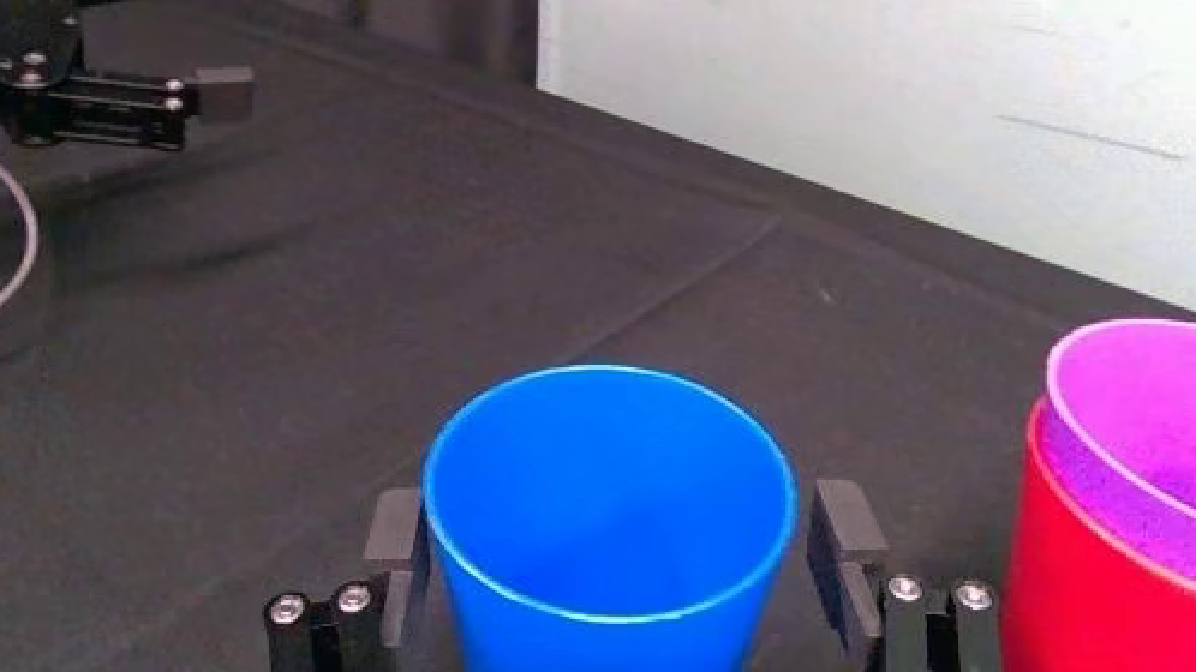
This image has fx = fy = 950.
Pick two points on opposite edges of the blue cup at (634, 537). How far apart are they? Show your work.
Physical span ≈ 6.1 cm
Opposite edges: (440, 557), (793, 522)
Span in pixels = √((793 - 440)² + (557 - 522)²) = 355 px
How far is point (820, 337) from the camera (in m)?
0.35
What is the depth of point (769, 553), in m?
0.16
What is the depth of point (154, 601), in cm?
23.7
